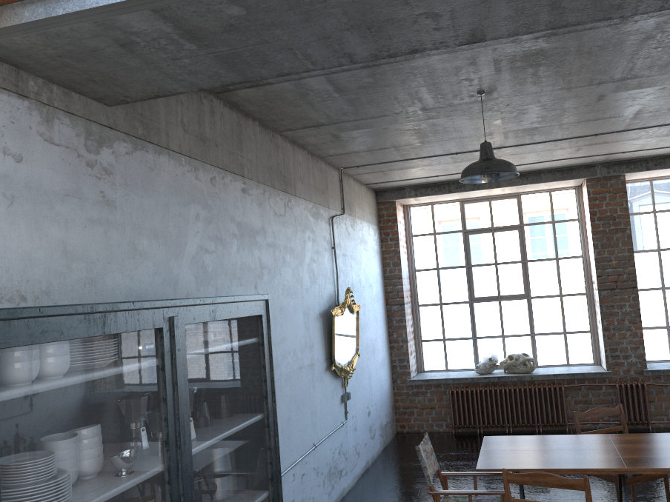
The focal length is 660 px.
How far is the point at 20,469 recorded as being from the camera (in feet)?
6.98

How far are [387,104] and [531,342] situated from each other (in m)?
6.27

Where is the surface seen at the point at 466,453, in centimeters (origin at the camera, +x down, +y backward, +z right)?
(272, -885, 177)

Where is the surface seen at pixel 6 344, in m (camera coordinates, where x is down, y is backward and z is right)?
(0.30, -2.09, -1.04)

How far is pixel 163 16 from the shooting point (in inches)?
104

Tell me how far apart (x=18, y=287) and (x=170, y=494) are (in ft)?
3.76

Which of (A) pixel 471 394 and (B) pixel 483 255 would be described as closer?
(A) pixel 471 394

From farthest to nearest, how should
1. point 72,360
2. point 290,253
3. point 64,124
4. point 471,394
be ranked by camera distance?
1. point 471,394
2. point 290,253
3. point 64,124
4. point 72,360

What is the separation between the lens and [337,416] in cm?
748

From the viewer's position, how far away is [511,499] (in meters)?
4.48

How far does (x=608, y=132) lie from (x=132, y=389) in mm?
6616

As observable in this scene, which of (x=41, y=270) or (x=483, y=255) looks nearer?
(x=41, y=270)

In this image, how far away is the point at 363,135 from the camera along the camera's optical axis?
22.6 feet

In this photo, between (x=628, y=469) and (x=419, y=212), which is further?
(x=419, y=212)

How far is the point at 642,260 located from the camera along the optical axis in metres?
10.3

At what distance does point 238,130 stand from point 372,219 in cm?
497

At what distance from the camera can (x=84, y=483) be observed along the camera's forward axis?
2.42 meters

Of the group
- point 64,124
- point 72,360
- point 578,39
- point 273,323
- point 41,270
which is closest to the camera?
point 72,360

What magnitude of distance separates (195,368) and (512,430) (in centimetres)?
781

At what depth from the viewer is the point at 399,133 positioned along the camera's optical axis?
6.91m

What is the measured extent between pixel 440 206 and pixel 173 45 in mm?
8669

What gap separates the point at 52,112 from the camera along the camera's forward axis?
3281 mm

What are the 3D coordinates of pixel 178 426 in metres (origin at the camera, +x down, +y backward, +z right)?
(0.80, -3.02, -0.72)
